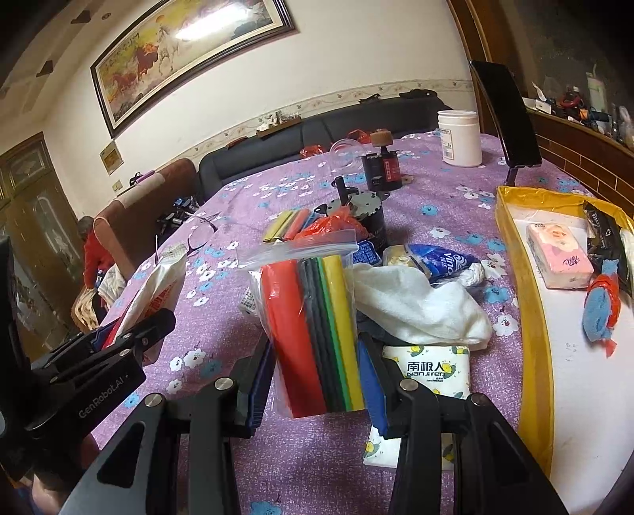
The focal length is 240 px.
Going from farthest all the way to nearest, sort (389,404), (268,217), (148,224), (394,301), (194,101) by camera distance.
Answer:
(194,101), (148,224), (268,217), (394,301), (389,404)

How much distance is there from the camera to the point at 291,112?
1.45 meters

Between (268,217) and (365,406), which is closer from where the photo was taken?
(365,406)

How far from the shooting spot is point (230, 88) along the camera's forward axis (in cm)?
133.3

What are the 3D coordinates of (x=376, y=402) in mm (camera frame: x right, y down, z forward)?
(22, 46, 76)

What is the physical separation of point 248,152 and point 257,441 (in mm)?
1638

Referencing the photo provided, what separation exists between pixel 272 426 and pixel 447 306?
0.13 metres

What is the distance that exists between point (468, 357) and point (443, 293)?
4.5cm

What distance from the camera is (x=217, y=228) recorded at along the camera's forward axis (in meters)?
0.43

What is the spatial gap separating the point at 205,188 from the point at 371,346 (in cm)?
181.6

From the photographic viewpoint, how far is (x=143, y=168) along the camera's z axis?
1721mm

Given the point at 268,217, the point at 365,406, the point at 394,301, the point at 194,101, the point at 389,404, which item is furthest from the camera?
the point at 194,101

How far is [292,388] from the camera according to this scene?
10.9 centimetres

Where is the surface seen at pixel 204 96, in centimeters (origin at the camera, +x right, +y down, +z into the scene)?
(-83.2, -136.1, 135.7)

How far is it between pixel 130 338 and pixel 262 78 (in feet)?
6.12

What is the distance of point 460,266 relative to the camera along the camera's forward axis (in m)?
0.17

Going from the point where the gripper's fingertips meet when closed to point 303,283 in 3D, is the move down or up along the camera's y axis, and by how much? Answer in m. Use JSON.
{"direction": "up", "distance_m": 0.032}

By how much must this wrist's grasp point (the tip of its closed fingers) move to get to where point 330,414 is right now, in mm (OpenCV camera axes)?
(10, 52, 6)

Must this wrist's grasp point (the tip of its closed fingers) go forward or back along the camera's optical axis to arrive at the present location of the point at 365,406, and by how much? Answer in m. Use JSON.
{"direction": "back", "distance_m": 0.020}

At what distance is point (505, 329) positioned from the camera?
0.438 feet

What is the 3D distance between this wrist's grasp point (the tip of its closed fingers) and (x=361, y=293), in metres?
0.04

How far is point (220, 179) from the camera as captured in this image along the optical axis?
1550 millimetres

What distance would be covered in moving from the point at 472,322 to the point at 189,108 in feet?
7.04

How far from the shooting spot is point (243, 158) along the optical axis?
1454mm

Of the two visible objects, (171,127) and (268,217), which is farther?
(171,127)

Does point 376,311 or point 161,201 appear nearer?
point 376,311

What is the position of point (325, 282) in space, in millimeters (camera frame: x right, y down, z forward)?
(6, 4, 119)
